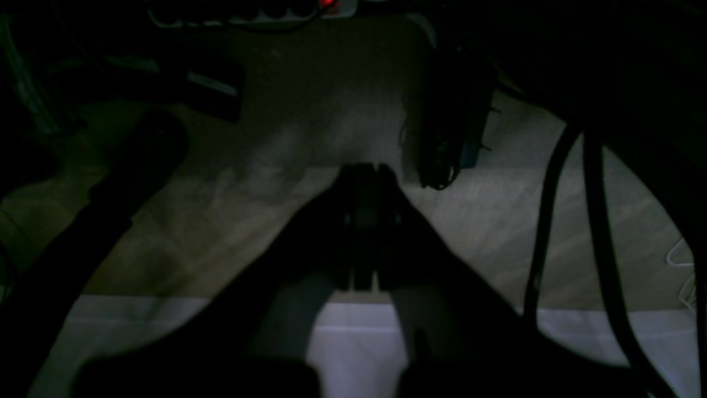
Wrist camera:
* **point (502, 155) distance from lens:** 0.666 meters.
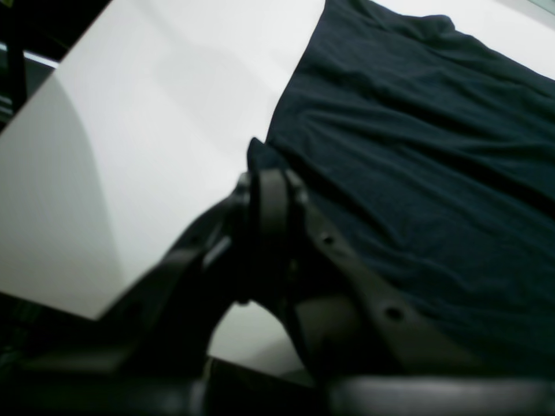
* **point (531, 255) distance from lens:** 0.319 meters.
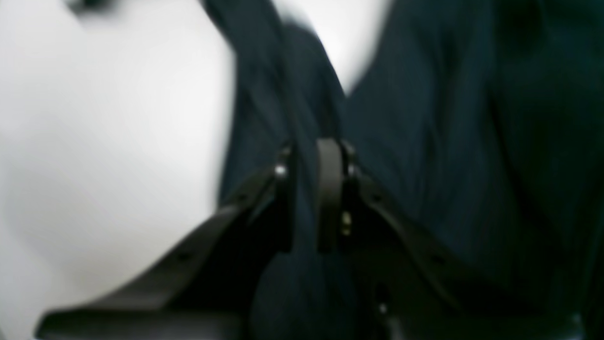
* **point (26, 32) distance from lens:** 0.267 meters.
